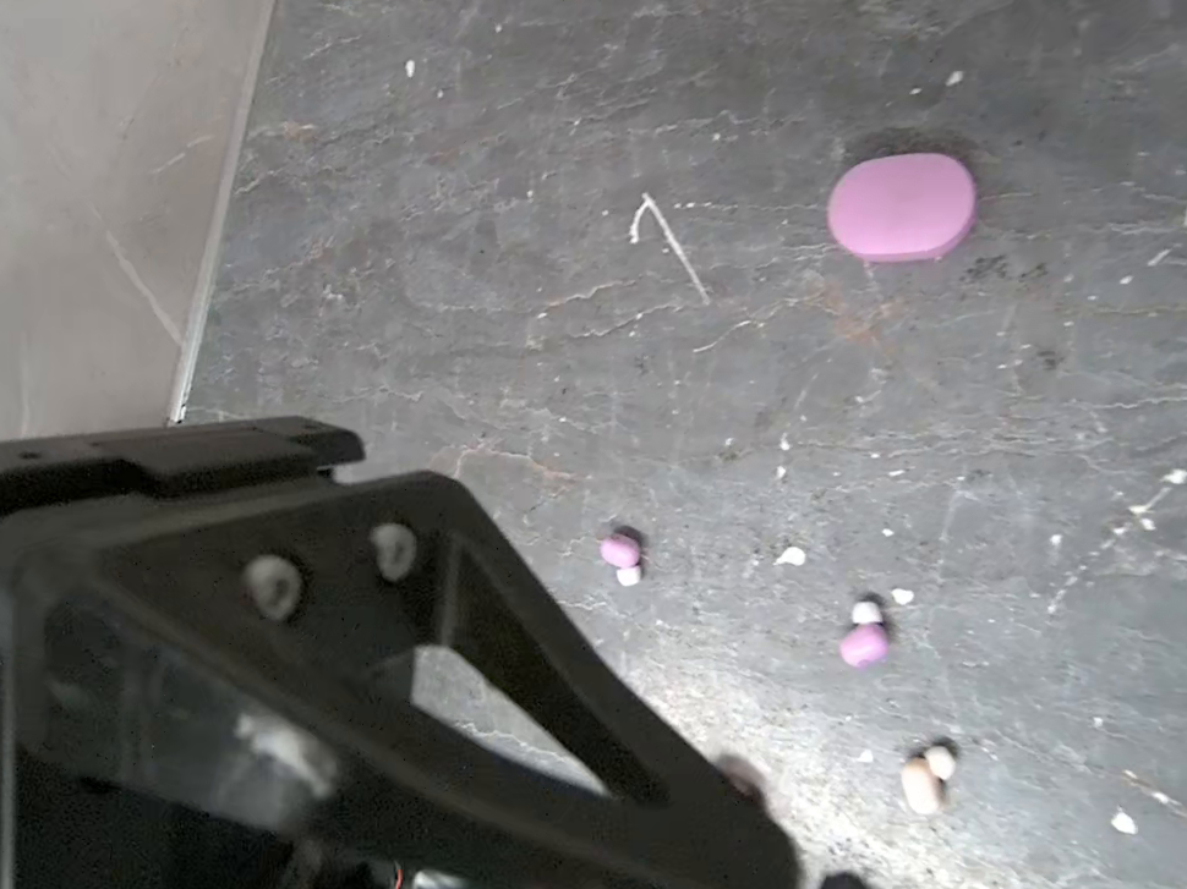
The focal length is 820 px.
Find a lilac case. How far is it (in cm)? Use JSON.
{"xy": [900, 202], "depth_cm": 35.3}
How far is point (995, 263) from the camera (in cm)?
35.7
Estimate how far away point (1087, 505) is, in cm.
33.7
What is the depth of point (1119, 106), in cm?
33.6
